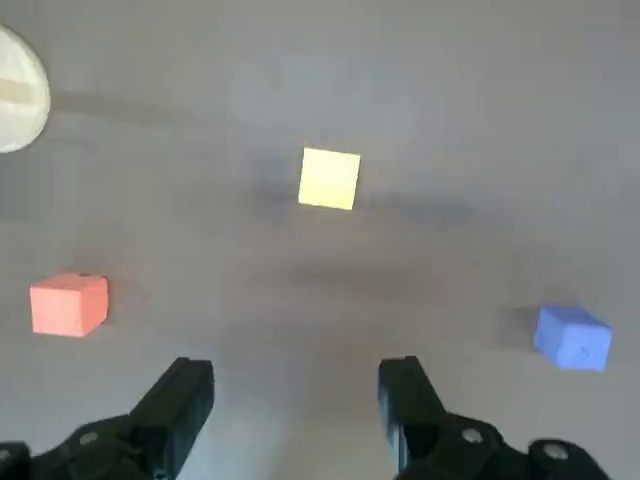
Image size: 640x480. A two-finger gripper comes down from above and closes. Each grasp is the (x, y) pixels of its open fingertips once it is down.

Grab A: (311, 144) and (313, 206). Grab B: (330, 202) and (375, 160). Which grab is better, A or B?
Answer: A

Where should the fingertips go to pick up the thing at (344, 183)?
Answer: [[294, 173], [363, 182]]

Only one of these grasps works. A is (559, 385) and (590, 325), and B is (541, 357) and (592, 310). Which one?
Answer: B

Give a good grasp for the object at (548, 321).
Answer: [[540, 356], [600, 315]]

